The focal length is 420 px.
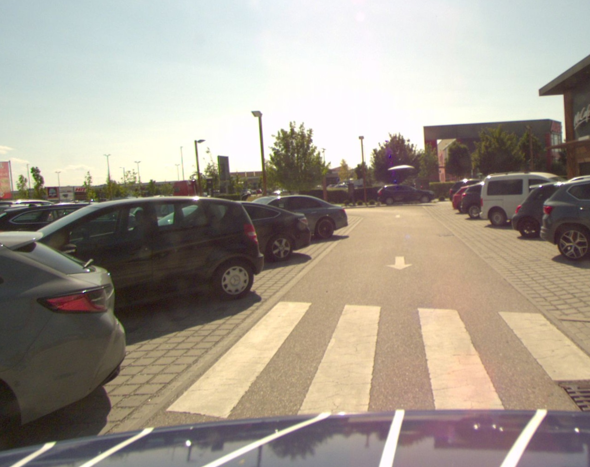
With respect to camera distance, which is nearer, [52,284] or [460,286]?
[52,284]

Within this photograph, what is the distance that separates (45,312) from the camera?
3321 millimetres

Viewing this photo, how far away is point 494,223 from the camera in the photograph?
1345cm

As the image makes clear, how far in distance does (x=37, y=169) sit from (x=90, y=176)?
18376mm

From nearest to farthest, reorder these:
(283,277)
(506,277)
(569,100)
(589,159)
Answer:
(506,277) < (283,277) < (589,159) < (569,100)

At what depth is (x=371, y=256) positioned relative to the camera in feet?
34.6

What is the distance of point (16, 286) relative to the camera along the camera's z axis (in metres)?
3.44

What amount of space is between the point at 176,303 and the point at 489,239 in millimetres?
9293

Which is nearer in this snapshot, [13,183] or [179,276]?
[179,276]

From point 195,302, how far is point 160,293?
52 centimetres

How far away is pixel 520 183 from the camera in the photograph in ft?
41.5

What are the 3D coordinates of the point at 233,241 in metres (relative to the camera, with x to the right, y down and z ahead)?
(-0.82, 0.10, 6.76)

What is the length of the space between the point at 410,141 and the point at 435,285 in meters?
35.3

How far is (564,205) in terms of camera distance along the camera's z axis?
7036mm

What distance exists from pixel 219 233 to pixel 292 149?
17155mm

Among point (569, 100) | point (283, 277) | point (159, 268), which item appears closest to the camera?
point (159, 268)

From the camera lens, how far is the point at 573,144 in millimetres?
26793

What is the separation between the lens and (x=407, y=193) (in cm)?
3217

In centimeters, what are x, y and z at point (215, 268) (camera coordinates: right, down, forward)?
(-102, 48, 650)

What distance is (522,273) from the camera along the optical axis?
734 centimetres

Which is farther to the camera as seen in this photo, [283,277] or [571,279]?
[283,277]

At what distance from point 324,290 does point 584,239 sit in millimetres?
4843

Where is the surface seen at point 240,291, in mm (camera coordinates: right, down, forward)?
(-699, 837, 6694)
